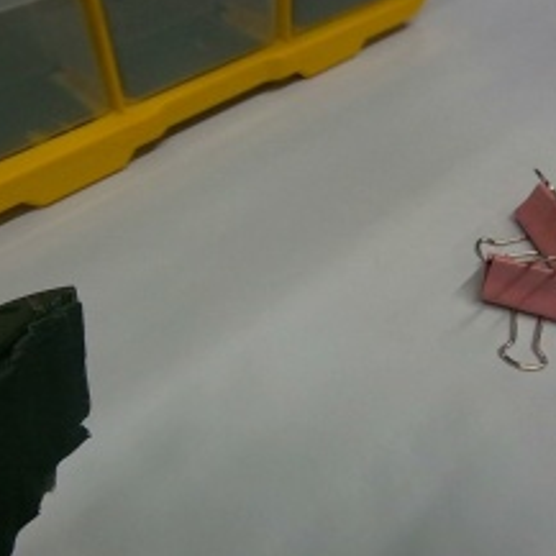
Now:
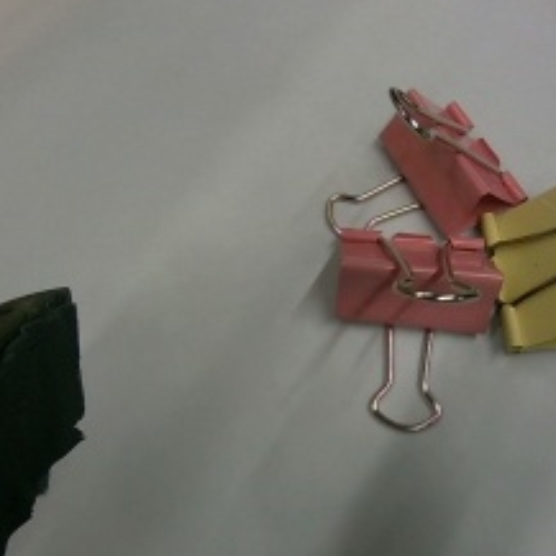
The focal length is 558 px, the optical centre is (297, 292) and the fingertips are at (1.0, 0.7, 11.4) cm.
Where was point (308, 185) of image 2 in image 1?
[463, 231]
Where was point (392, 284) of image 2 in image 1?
[521, 278]
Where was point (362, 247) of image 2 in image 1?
[501, 260]
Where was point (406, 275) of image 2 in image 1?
[531, 271]
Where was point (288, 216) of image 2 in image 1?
[449, 245]
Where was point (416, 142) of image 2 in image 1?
[541, 212]
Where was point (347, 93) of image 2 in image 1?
[493, 188]
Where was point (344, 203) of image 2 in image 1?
[487, 244]
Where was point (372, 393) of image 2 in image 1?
[502, 345]
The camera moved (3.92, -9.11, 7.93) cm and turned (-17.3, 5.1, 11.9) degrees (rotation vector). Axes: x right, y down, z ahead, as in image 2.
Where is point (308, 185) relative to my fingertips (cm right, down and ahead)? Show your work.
Same point in image 1: (463, 231)
Lens distortion: small
With the camera's turn undone = (463, 231) rotated by (17.3, -5.1, -11.9) degrees = (387, 22)
Parallax in y = 22 - 185 = -163 px
Pixels from centre = 22 - 292 = -270 px
Depth = (focal length × move down - pixels from centre × move ahead) / parallax = (558 × (-9.11) - (-270) × 7.93) / (-163) = (-5083.38 - (-2141.1)) / (-163) = -2942.28 / (-163) = 18.1 cm
Right of the camera = (x - centre x) × depth / focal length = (308 - 297) × 18.1 / 558 = 0.4 cm
Down from the camera = (y - centre y) × depth / focal length = (185 - 292) × 18.1 / 558 = -3.5 cm
Offset = (right, down, depth) - fingertips = (0.4, -3.5, 18.1) - (1.0, 0.7, 11.4) = (-0.6, -4.2, 6.7) cm
Would closing now pinch that exact spot? no
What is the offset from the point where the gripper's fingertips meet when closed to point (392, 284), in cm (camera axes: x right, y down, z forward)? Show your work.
Same point in image 1: (521, 278)
Lens distortion: small
With the camera's turn undone = (521, 278) rotated by (17.3, -5.1, -11.9) degrees = (452, 63)
Parallax in y = 63 - 284 = -221 px
Pixels from centre = 63 - 292 = -229 px
Depth = (focal length × move down - pixels from centre × move ahead) / parallax = (558 × (-9.11) - (-229) × 7.93) / (-221) = (-5083.38 - (-1815.97)) / (-221) = -3267.41 / (-221) = 14.8 cm
Right of the camera = (x - centre x) × depth / focal length = (392 - 297) × 14.8 / 558 = 2.5 cm
Down from the camera = (y - centre y) × depth / focal length = (284 - 292) × 14.8 / 558 = -0.2 cm
Offset = (right, down, depth) - fingertips = (2.5, -0.2, 14.8) - (1.0, 0.7, 11.4) = (1.5, -0.9, 3.4) cm
Would closing now pinch that exact spot? no
